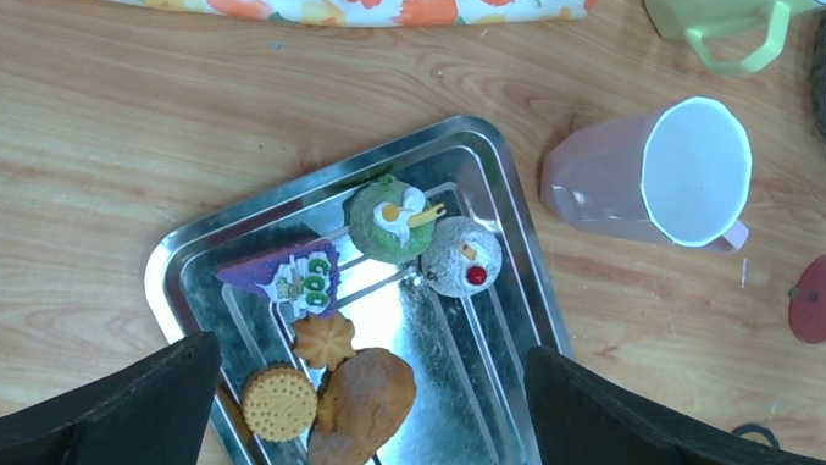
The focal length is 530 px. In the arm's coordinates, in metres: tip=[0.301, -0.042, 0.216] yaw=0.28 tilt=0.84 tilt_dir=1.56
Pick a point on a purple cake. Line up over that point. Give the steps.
Purple cake: pixel (289, 276)
Where the gripper would land: (285, 294)
Offset right in the image ≈ 0.002 m
Offset up in the image ≈ 0.011 m
Image right, in the arm's axes = (cos(yaw), sin(yaw)) = (cos(0.28), sin(0.28)) = (0.961, 0.276)
Image up, in the arm's axes = (-sin(yaw), cos(yaw)) = (-0.276, 0.961)
Move = offset right * image right + offset up * image up = 0.002 * (0.961, 0.276) + 0.011 * (-0.276, 0.961) = (-0.001, 0.011) m
Goal = tip + move = (0.301, -0.042) + (-0.001, 0.011) = (0.300, -0.031) m
Length of the move = sqrt((-0.001)^2 + 0.011^2) = 0.011 m
Already lined up (within 0.02 m)? 0.011 < 0.02, so yes
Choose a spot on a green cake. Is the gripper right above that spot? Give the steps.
Green cake: pixel (394, 215)
Where the gripper would land: (285, 294)
Offset right in the image ≈ 0.066 m
Offset up in the image ≈ 0.049 m
Image right, in the arm's axes = (cos(yaw), sin(yaw)) = (cos(0.28), sin(0.28)) = (0.961, 0.276)
Image up, in the arm's axes = (-sin(yaw), cos(yaw)) = (-0.276, 0.961)
Move = offset right * image right + offset up * image up = 0.066 * (0.961, 0.276) + 0.049 * (-0.276, 0.961) = (0.050, 0.065) m
Goal = tip + move = (0.301, -0.042) + (0.050, 0.065) = (0.351, 0.023) m
Length of the move = sqrt(0.050^2 + 0.065^2) = 0.082 m
Lined up (within 0.02 m)? 0.082 >= 0.02, so no
